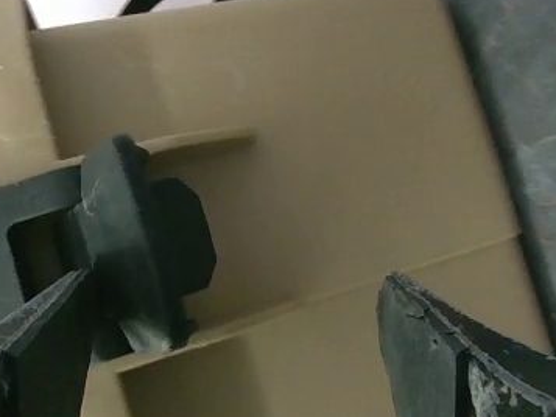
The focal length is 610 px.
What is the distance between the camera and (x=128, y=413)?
0.157 metres

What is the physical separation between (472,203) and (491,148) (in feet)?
0.075

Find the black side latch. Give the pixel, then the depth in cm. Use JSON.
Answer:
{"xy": [148, 248], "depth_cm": 14.4}

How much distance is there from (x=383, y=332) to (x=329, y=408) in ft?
0.148

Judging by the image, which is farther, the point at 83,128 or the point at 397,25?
the point at 397,25

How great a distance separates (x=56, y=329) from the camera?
0.114 meters

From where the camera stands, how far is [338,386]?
0.601 ft

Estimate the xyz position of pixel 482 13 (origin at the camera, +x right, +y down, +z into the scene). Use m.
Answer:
(0.074, -0.071, 0.226)

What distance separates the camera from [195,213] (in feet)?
0.522

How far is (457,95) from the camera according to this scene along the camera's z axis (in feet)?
0.693

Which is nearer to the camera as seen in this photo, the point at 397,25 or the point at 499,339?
the point at 499,339

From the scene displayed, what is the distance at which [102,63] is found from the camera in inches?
6.91

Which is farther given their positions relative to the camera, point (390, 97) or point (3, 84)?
point (390, 97)

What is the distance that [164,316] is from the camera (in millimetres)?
142

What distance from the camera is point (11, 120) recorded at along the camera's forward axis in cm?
15.6

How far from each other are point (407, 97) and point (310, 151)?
0.040 metres

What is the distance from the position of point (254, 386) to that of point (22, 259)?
0.073 metres

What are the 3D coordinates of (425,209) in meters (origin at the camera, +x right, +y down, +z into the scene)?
(0.048, 0.000, 0.201)
